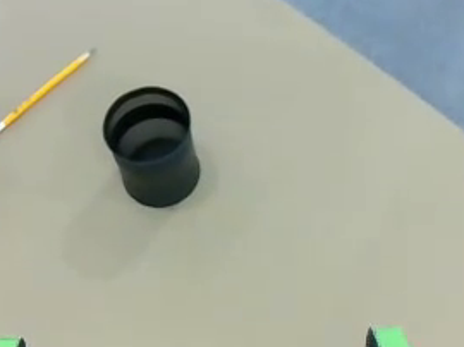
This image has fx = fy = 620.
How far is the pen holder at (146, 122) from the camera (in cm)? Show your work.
Real span ≈ 12.0 cm
Opposite edges: (140, 88), (161, 206)
Apparent span = √((161 - 140)² + (206 - 88)²) = 120 px
Distance = focal length × real span / apparent span = 620 × 12.0 / 120 = 62.0 cm
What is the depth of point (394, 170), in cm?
62.7
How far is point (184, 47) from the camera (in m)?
0.728
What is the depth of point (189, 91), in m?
0.699
